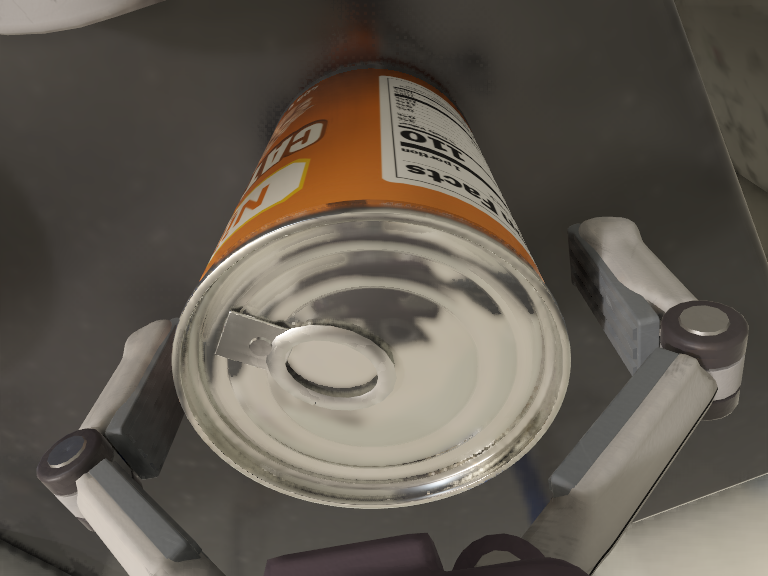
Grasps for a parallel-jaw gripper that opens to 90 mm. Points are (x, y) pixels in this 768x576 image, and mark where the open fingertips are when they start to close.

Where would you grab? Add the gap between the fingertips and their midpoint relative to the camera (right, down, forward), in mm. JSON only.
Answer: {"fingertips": [[185, 295], [562, 294]], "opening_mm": 90, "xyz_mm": [-2, 2, 129]}

